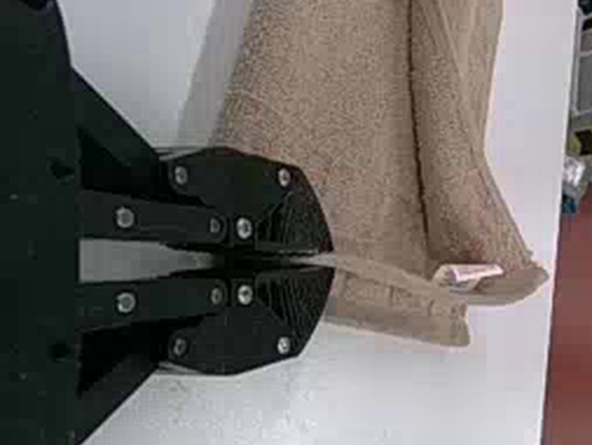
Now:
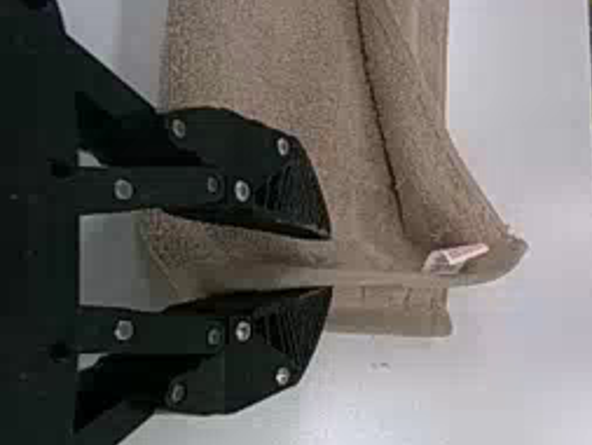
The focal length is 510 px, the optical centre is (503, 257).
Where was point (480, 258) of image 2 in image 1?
moved
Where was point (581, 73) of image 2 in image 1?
[556, 86]
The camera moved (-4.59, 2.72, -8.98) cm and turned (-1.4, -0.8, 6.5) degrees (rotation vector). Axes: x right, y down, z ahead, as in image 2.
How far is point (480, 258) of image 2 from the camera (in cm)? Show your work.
In image 1: it moved, so can't triangulate
Depth by eye ≈ 25.8 cm
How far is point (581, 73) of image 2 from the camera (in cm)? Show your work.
In image 1: (556, 86)
Lens distortion: small
Corrected for the turn = (556, 86) rotated by (1.4, 0.8, -6.5) degrees = (543, 66)
Shift in x = 543 - 581 = -38 px
Pixels from centre = 543 - 503 = 40 px
Depth = (focal length · move right - pixels from centre · move ahead) / shift = (510 · (-4.59) - 40 · (-8.98)) / (-38) = (-2340.9 - (-359.2)) / (-38) = -1981.7 / (-38) = 52.1 cm
